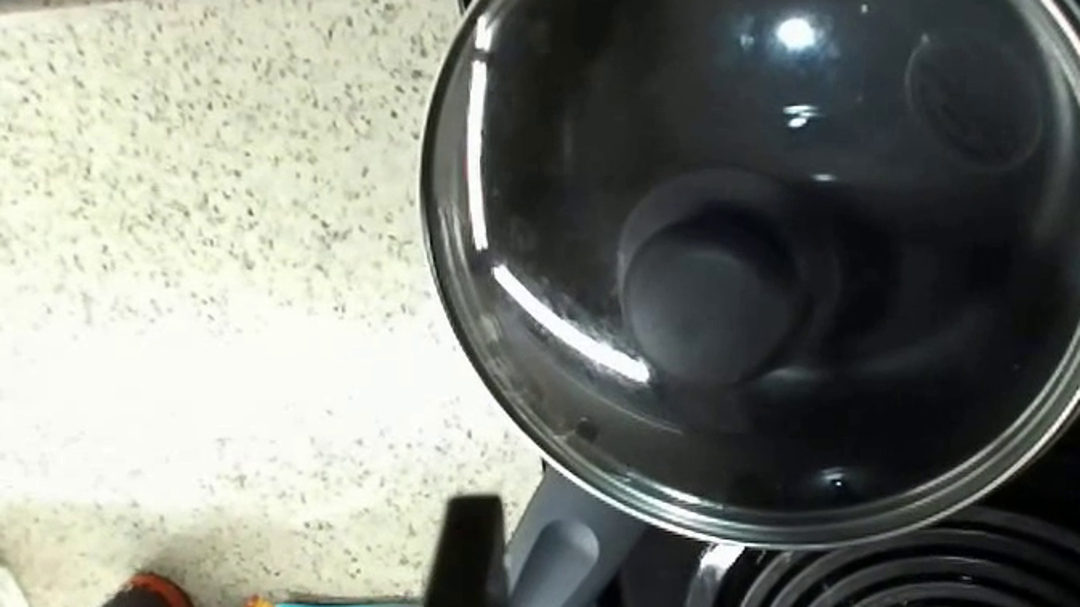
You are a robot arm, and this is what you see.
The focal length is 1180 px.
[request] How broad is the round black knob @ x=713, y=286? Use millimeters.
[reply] Something like 43 millimeters.
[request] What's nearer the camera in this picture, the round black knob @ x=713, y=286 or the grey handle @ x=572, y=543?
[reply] That would be the round black knob.
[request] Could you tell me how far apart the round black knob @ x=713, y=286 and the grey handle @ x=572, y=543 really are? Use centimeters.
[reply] Best guess: 15.3 centimeters.
